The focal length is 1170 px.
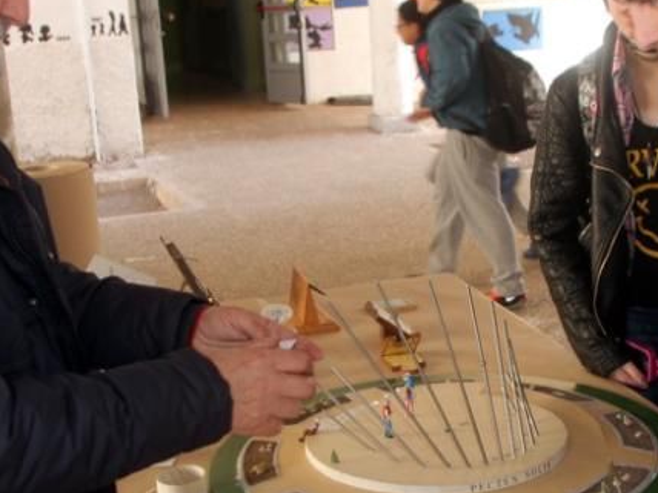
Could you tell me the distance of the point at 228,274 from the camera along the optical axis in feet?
18.9

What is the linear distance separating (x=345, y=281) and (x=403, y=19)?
1274mm

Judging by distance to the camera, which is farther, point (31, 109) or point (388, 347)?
point (31, 109)

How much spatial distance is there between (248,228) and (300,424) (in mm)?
4963

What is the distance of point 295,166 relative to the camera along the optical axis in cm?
893

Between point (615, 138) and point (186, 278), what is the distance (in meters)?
0.84

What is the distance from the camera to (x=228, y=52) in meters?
16.6

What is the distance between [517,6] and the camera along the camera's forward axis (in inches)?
498

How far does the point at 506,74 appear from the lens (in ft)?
16.6

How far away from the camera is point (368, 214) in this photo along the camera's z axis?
23.1 feet

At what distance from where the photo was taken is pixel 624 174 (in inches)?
81.1

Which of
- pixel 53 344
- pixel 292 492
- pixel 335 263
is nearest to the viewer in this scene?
pixel 53 344

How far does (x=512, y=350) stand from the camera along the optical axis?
222 centimetres

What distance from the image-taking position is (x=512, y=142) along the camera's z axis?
197 inches

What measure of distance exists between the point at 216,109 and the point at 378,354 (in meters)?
11.0

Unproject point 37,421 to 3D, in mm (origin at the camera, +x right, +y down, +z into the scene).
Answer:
(-261, 158, 1068)

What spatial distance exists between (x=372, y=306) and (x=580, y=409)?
711 mm

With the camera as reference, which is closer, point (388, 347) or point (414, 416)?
point (414, 416)

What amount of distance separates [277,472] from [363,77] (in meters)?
11.4

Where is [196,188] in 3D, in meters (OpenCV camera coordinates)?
(-0.91, -0.40, 8.21)

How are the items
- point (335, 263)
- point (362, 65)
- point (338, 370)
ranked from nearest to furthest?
point (338, 370) < point (335, 263) < point (362, 65)

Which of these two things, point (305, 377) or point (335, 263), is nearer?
point (305, 377)

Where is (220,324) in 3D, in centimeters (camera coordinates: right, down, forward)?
(-14, 10, 153)
